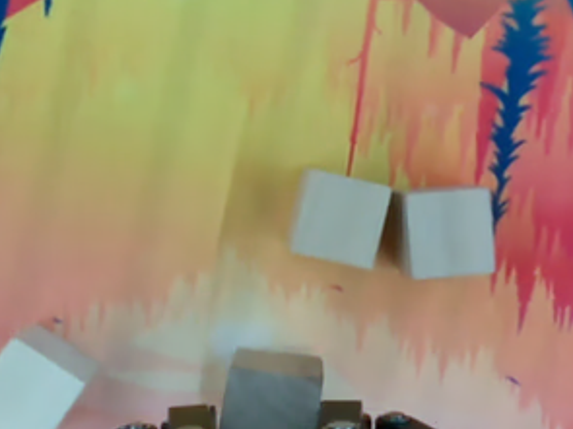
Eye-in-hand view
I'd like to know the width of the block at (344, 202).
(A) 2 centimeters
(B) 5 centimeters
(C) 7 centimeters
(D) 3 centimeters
D
